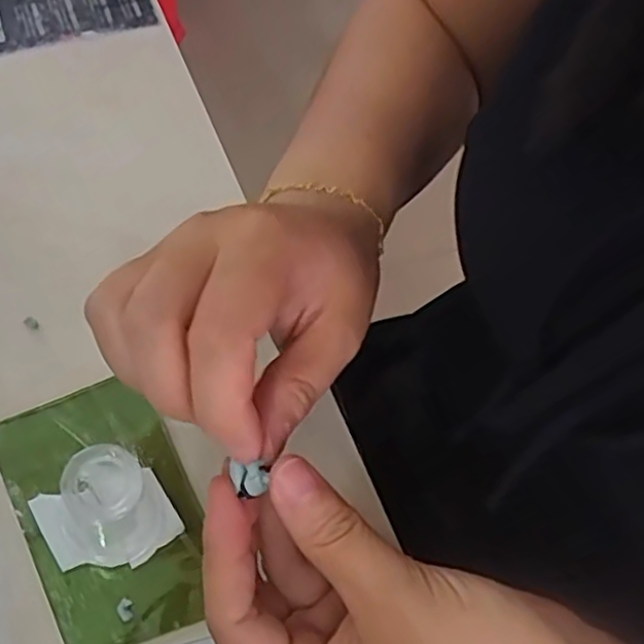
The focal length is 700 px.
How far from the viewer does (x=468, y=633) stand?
0.175m

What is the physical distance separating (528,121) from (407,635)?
150 mm

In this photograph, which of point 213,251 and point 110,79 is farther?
point 110,79

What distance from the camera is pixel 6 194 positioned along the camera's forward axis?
326 mm

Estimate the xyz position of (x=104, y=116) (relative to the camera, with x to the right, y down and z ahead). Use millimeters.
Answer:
(-115, -106, 361)

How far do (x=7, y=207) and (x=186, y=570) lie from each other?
0.198m

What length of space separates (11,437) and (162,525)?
71 millimetres

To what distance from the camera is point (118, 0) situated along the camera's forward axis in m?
0.424

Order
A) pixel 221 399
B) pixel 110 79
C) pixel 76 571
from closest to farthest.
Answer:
pixel 221 399
pixel 76 571
pixel 110 79

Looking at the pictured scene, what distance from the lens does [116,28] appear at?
0.409 meters

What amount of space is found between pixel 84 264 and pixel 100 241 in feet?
0.053

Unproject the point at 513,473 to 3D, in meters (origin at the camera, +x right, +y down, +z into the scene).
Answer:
(0.049, 0.043, 0.208)

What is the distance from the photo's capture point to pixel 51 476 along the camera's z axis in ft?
0.814

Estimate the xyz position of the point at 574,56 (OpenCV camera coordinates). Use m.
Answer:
(0.063, -0.069, 0.220)

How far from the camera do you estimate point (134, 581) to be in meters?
0.235

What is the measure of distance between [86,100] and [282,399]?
0.244 m

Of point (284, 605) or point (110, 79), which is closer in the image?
point (284, 605)

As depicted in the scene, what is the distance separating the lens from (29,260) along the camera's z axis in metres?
0.312

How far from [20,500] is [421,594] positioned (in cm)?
14.8

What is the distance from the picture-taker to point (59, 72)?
0.380 metres

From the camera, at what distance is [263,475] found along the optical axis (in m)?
0.193

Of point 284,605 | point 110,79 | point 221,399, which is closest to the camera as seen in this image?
point 221,399

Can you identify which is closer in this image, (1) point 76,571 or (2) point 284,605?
(2) point 284,605
